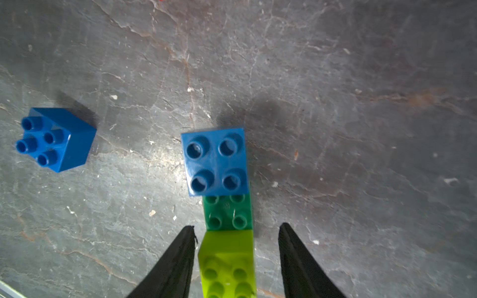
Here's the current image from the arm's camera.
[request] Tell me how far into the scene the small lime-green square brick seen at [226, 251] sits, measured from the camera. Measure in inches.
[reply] roughly 3.7 inches
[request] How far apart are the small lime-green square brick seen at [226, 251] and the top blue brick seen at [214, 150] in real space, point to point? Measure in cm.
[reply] roughly 5.5 centimetres
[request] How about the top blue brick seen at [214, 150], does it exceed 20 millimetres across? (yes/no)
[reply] yes
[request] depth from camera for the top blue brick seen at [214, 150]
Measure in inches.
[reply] roughly 3.2 inches
